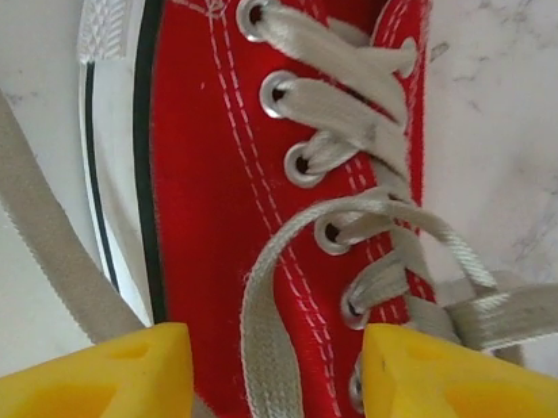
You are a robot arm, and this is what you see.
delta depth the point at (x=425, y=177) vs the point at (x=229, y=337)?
101 mm
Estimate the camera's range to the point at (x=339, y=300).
106 mm
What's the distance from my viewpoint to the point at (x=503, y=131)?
242 mm
